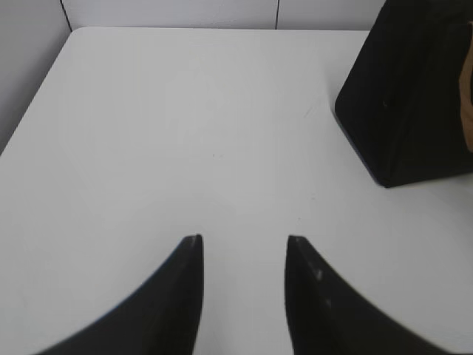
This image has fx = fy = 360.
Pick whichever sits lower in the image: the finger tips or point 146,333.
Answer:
point 146,333
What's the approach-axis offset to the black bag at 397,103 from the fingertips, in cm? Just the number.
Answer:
30.2
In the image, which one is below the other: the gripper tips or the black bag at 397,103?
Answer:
the gripper tips
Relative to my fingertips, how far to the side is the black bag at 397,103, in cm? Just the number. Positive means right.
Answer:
17.3
